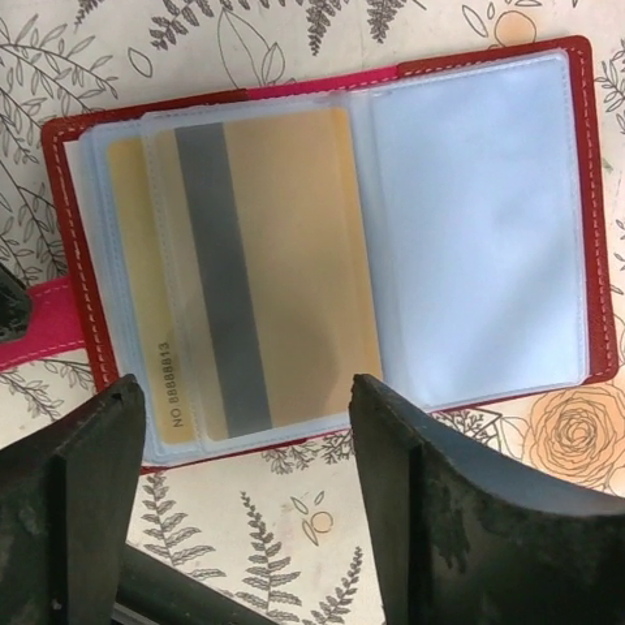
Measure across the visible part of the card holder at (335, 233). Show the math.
True span ~ 14.6 cm
Edges: (102, 298), (582, 222)
Span in pixels = sqrt((582 - 102)**2 + (298 - 222)**2) = 486 px
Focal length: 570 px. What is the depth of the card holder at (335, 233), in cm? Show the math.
Depth = focal length * true span / span in pixels = 570 * 14.6 / 486 = 17.1 cm
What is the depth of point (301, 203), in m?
0.158
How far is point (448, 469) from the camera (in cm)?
8.2
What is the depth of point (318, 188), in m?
0.157
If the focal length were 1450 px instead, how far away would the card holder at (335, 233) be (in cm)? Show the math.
Depth = focal length * true span / span in pixels = 1450 * 14.6 / 486 = 43.6 cm
